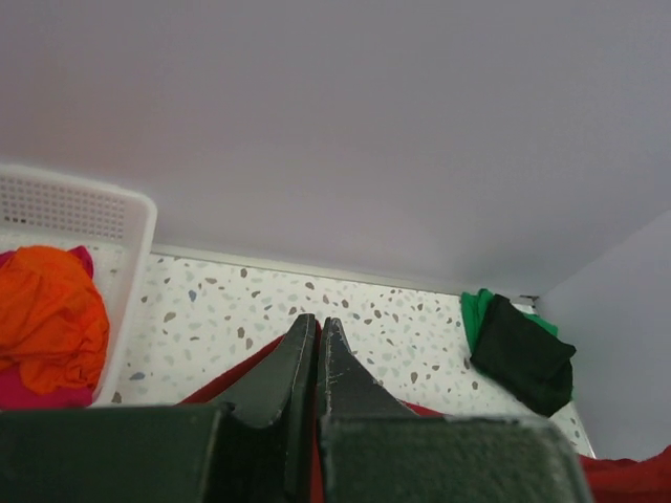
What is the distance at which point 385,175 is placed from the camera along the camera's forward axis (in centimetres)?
66.4

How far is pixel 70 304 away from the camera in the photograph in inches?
20.96

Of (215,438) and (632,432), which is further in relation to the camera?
(632,432)

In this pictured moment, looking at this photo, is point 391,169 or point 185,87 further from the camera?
point 391,169

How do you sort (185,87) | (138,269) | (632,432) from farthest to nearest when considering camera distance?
(632,432) > (138,269) > (185,87)

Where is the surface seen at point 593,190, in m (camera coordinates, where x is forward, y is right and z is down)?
(0.753, 0.468, -0.120)

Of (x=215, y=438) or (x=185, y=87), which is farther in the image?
(x=185, y=87)

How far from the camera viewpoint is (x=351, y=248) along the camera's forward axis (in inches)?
31.98

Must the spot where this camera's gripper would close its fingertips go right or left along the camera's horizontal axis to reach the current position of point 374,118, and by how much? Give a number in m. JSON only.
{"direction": "right", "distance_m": 0.054}

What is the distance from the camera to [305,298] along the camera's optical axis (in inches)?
30.51

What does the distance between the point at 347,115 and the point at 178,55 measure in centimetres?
22.3

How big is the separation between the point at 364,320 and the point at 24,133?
60.5 centimetres

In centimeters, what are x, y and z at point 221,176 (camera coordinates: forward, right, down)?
(62.8, -18.6, -12.1)

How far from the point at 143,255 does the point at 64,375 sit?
180 mm

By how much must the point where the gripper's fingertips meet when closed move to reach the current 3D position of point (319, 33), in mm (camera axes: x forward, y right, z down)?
(323, -19, -282)

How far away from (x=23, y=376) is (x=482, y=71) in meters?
0.686

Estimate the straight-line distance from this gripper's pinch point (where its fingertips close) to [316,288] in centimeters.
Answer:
65.0

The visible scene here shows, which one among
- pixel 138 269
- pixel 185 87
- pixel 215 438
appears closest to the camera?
pixel 215 438

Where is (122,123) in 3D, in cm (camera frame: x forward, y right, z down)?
(53.7, -29.2, -17.5)

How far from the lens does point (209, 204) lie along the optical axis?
0.672 metres

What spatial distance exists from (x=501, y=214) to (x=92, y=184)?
2.296ft

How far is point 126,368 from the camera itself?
0.582m

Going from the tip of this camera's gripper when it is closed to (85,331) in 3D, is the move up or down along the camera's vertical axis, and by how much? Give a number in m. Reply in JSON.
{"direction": "down", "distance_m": 0.079}

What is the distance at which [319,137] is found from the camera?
592 mm

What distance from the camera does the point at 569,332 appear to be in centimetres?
97.8

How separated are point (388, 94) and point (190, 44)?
25.2 centimetres

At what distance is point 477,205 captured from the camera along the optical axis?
752 millimetres
